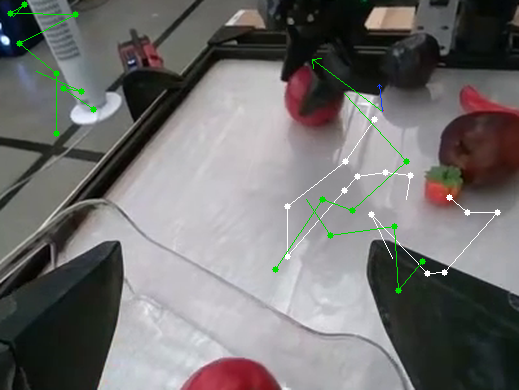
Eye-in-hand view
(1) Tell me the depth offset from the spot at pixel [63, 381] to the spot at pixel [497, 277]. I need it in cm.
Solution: That's about 27.9 cm.
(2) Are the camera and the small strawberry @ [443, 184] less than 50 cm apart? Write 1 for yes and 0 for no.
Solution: 1
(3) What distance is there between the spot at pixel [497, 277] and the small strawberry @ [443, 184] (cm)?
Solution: Straight line: 8.5 cm.
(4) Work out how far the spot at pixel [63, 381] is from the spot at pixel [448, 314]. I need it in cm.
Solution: Roughly 7.0 cm in a straight line.
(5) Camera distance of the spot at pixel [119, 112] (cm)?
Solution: Approximately 221.9 cm.
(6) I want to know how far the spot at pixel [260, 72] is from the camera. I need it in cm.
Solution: I'd estimate 62.1 cm.
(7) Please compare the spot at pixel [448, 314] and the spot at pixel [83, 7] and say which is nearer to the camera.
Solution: Going with the spot at pixel [448, 314].
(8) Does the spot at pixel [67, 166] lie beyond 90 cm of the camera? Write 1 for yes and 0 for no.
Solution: 1
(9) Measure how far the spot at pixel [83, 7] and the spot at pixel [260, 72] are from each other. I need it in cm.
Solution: It comes to 367.8 cm.
